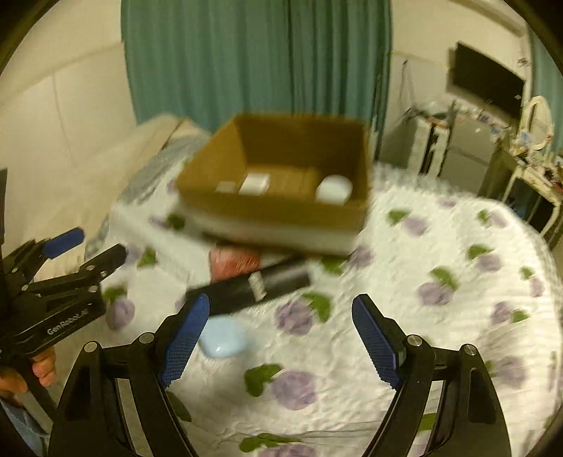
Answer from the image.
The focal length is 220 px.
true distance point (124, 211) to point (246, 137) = 23.9 cm.
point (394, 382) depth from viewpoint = 6.1 cm.
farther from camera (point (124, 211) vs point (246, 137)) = Point (246, 137).
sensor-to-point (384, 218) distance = 30.2 cm.
